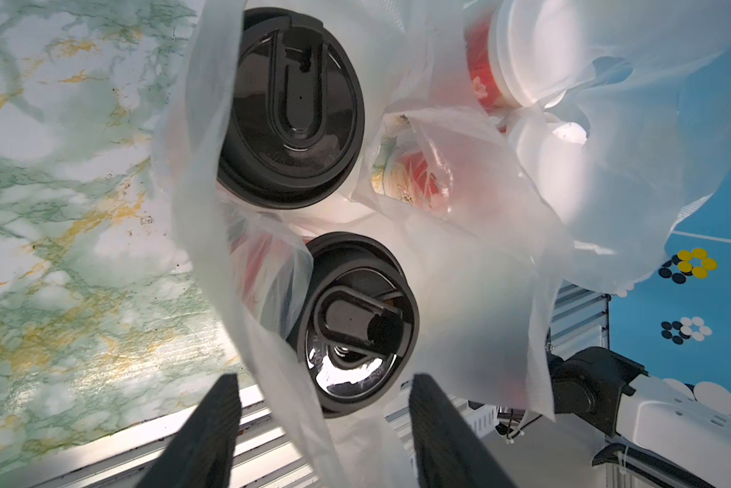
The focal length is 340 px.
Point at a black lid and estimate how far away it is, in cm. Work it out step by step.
Location: (355, 331)
Opposite edges: (292, 345), (409, 288)
Apparent span = sqrt((409 - 292)^2 + (345 - 288)^2) = 130 px
True span: about 6.8 cm
Depth = focal length * true span / apparent span = 340 * 6.8 / 130 = 17.8 cm
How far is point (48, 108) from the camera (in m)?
0.25
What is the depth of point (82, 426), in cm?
26.6
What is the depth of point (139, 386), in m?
0.28
